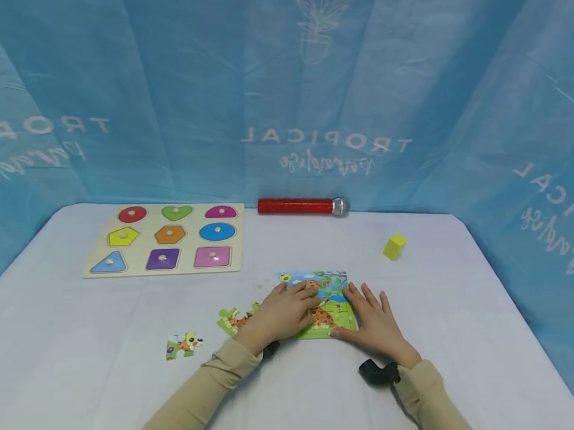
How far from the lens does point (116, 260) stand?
60.4 centimetres

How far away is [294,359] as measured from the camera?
473 millimetres

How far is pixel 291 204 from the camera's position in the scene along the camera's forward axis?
0.720 metres

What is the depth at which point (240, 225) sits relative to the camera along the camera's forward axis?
69.0 cm

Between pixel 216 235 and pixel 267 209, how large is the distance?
0.139m

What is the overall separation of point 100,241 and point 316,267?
18.01 inches

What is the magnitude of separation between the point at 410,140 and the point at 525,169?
9.54 inches

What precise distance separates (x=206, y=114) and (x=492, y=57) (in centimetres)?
54.4

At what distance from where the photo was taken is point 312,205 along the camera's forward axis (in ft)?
2.367

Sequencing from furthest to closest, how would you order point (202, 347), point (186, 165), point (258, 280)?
point (186, 165), point (258, 280), point (202, 347)

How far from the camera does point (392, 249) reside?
0.624 m

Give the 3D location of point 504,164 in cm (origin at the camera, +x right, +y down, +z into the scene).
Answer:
(47.0, -12.1, 59.2)

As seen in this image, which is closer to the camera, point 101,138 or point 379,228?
point 101,138

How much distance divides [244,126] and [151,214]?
1.057ft

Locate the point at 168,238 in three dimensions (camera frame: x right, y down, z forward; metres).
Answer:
(-0.255, 0.057, 0.651)

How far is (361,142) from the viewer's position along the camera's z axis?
62.6cm

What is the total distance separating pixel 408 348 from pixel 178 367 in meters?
0.365

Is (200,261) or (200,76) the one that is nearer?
(200,76)

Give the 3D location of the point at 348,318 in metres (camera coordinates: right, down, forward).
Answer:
(0.115, 0.215, 0.531)

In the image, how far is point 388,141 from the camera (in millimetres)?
609

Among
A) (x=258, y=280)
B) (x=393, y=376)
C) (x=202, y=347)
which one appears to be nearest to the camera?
(x=393, y=376)

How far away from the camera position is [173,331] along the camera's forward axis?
0.508 metres

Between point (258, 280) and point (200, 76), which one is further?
point (258, 280)
